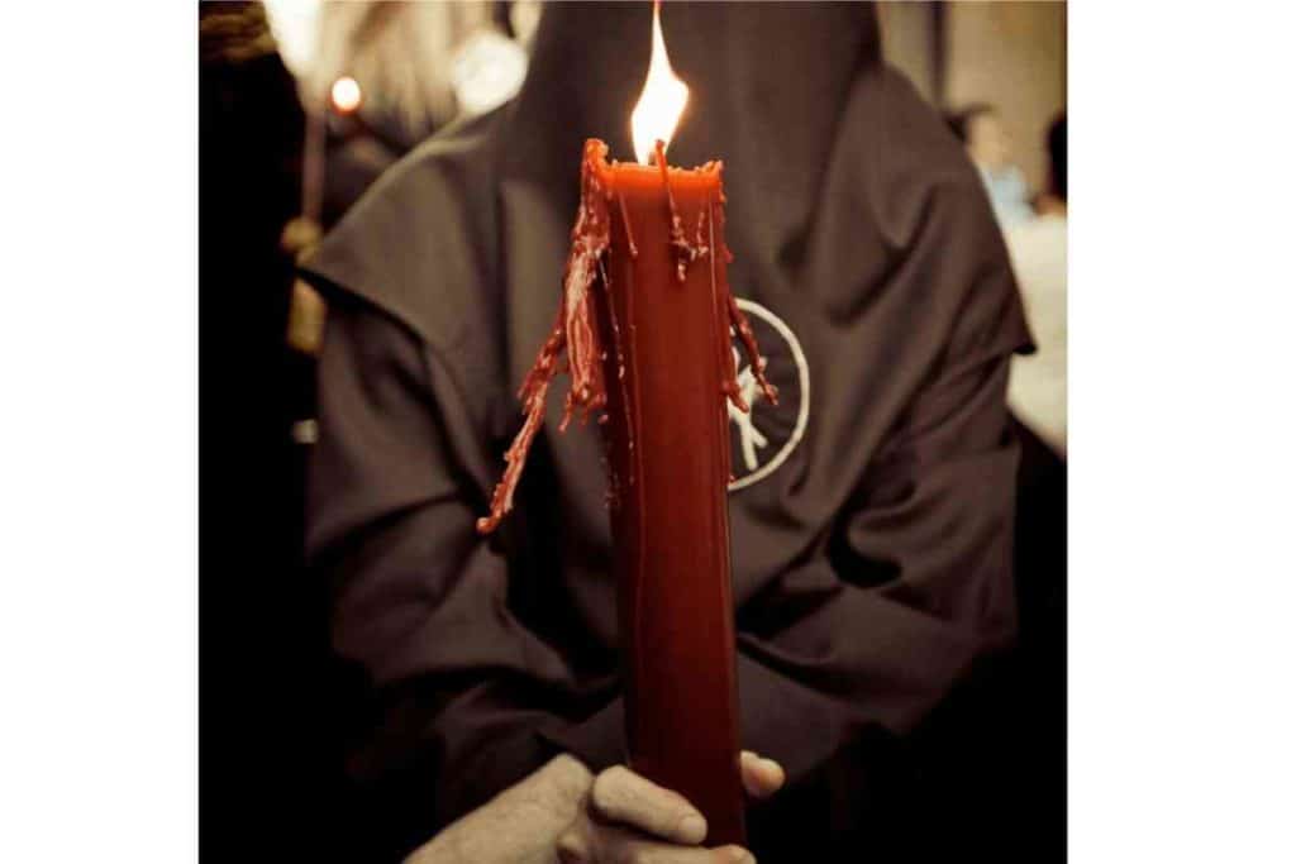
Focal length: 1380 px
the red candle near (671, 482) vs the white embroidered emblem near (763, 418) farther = The white embroidered emblem.
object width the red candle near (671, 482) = 6.1 cm.
